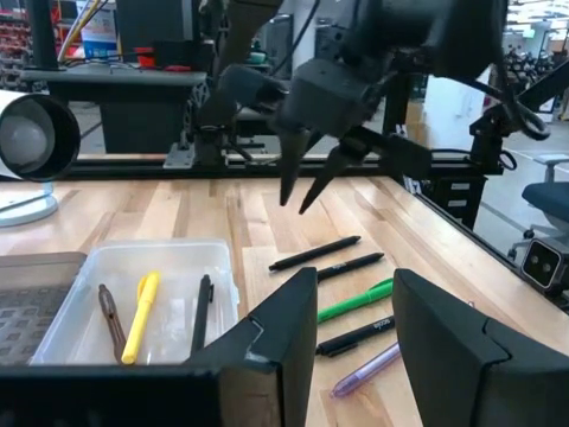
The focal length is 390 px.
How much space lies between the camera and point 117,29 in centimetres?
121.9

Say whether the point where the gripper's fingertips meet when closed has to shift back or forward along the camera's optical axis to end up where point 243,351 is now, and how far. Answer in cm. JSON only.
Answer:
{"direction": "back", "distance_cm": 4.6}

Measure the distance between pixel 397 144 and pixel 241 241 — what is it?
25.5cm

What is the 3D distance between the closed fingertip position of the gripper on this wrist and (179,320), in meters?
0.287

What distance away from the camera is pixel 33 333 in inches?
13.12

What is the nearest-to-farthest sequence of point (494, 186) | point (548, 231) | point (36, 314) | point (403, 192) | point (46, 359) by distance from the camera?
point (46, 359) → point (36, 314) → point (403, 192) → point (548, 231) → point (494, 186)

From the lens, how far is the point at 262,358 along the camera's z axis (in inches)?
2.34

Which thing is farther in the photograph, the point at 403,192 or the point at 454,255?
the point at 403,192

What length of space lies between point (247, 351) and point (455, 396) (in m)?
0.038

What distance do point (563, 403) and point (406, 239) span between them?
513 mm

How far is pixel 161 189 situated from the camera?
2.222 feet

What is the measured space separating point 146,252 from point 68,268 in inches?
3.16

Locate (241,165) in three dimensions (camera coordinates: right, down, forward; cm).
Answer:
(-8.1, -9.2, 75.3)

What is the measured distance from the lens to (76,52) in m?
1.143

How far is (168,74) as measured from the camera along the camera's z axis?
3.317 ft

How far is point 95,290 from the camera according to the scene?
380 mm

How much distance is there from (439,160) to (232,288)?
2.098ft

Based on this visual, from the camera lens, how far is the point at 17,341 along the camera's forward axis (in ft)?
1.063

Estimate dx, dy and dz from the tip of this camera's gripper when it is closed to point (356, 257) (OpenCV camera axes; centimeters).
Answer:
(7.2, 3.7, 37.9)

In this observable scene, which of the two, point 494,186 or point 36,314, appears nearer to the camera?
point 36,314

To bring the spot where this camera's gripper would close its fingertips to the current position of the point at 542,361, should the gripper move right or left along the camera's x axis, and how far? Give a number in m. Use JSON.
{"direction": "right", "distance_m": 0.019}

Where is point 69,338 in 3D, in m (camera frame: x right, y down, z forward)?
(-0.167, 0.098, 0.313)

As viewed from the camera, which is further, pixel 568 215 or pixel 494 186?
pixel 494 186

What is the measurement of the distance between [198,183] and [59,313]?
421 mm

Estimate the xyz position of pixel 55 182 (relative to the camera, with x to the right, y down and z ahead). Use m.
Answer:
(-0.384, -0.053, 0.682)

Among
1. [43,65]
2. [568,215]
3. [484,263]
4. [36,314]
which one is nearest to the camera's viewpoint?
[36,314]

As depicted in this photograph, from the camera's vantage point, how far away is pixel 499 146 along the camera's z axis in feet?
2.629
